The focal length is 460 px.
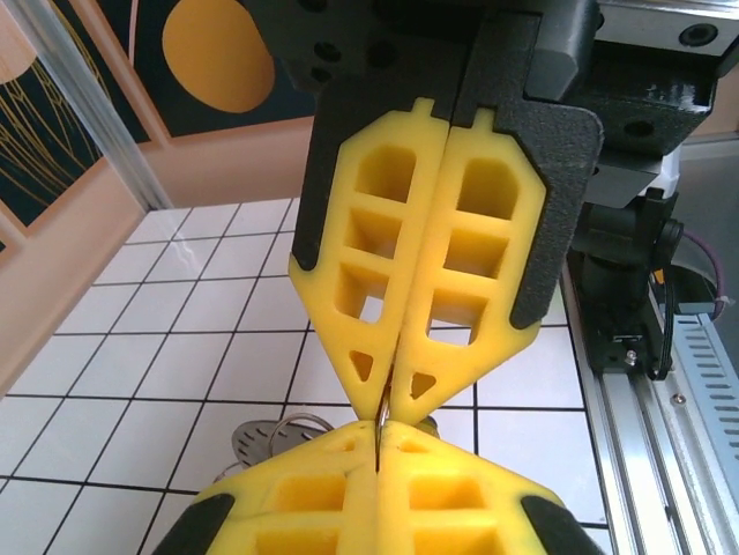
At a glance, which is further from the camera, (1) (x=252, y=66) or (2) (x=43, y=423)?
(1) (x=252, y=66)

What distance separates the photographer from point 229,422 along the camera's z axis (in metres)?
0.491

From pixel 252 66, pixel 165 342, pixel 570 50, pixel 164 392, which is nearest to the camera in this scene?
pixel 570 50

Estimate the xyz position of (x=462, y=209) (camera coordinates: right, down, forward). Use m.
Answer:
(0.020, -0.014, 0.094)

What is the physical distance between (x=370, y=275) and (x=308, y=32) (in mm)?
55

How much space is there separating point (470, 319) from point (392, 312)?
0.066 feet

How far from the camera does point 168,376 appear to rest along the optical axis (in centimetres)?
55.6

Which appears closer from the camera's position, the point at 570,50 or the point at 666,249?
the point at 570,50

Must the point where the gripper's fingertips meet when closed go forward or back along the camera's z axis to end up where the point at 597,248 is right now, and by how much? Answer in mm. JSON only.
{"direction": "forward", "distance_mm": 319}

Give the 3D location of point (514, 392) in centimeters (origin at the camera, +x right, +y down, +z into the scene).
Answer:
(14.4, 11.0, 44.5)

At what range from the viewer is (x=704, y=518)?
13.34 inches

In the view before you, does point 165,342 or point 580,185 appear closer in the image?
point 580,185

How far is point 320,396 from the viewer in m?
0.490

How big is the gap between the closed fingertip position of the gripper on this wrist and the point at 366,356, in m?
0.018

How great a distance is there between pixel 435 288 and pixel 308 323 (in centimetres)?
49.1

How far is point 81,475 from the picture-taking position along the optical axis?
481 mm

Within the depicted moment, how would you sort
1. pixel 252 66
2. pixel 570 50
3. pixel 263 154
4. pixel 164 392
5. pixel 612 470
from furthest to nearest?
pixel 263 154
pixel 252 66
pixel 164 392
pixel 612 470
pixel 570 50

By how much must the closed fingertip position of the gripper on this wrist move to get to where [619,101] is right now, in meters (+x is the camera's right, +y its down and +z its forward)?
(0.055, -0.074, 0.008)

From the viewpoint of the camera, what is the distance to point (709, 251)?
1.621 feet

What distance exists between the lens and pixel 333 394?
48.8cm

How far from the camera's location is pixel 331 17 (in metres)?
0.094

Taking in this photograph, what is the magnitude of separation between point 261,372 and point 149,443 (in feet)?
0.455

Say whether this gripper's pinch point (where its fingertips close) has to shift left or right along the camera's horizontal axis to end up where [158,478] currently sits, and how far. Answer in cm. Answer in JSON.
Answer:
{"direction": "left", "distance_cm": 21.4}

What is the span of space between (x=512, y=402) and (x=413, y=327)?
387 mm

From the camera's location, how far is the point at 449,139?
0.086m

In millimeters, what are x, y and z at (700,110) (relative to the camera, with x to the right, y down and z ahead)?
(72, -37, 98)

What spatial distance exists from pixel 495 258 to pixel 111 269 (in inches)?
31.39
